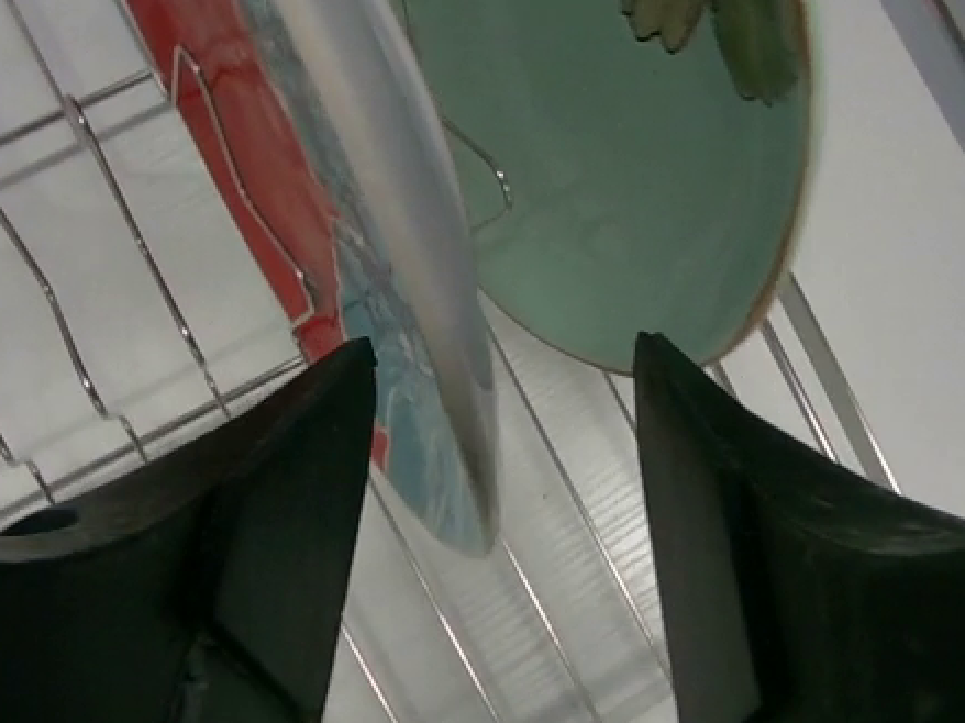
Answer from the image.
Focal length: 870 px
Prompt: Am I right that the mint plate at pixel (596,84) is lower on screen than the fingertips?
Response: No.

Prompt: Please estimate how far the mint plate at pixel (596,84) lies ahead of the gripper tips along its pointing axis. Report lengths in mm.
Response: In the gripper's forward direction, the gap from the tips to the mint plate at pixel (596,84) measures 83 millimetres.

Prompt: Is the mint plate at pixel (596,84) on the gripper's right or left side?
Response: With the gripper as reference, the mint plate at pixel (596,84) sits to the right.

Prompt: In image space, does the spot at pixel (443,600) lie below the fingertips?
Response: Yes.

